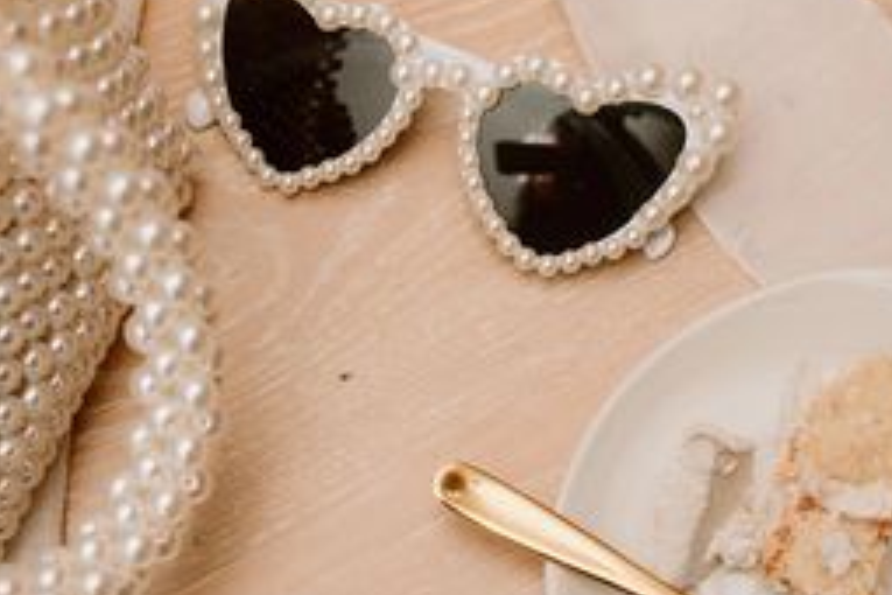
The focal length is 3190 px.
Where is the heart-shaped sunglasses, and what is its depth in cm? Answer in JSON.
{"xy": [515, 113], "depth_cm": 79.1}
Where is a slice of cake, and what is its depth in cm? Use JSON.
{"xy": [841, 488], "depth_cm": 74.1}
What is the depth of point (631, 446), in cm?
76.3
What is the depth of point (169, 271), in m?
0.688
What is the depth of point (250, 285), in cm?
78.7
